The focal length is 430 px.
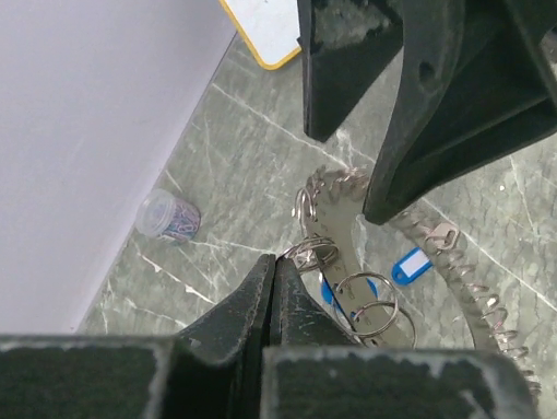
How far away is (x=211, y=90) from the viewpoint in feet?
2.15

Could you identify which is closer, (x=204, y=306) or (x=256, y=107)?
(x=204, y=306)

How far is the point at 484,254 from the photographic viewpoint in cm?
34.0

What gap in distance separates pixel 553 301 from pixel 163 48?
0.58m

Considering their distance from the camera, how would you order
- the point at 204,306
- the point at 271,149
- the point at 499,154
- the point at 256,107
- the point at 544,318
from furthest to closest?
the point at 256,107 > the point at 271,149 > the point at 204,306 > the point at 544,318 > the point at 499,154

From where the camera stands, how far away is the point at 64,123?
56.1cm

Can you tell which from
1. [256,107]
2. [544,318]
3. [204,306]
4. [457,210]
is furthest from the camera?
[256,107]

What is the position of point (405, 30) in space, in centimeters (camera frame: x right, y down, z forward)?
(3.3, -4.7, 11.1)

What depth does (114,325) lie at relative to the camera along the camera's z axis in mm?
575

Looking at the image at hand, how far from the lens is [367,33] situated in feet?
0.60

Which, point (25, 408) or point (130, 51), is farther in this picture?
point (130, 51)

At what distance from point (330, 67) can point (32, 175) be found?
0.49 metres

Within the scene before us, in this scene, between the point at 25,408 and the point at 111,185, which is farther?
the point at 111,185

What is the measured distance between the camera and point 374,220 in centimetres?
17.3

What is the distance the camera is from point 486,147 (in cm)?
15.6

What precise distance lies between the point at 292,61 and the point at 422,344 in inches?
15.56

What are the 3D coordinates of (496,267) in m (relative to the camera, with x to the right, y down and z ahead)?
(0.174, 0.046, 0.332)

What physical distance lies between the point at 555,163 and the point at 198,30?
20.84 inches

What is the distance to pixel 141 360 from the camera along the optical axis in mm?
34

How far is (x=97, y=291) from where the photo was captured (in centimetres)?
62.6

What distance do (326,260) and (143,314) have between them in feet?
1.49

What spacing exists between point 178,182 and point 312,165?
22.3 centimetres

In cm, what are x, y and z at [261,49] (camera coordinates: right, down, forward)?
(-2.1, -20.3, 54.7)
